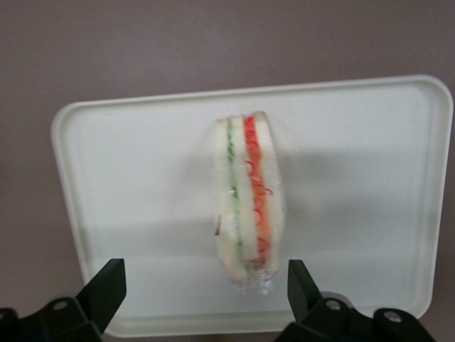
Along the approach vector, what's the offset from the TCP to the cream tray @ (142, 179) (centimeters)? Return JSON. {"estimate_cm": 12.7}
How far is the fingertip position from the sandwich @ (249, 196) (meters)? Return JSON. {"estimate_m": 0.078}
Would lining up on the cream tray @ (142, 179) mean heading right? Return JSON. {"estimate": false}
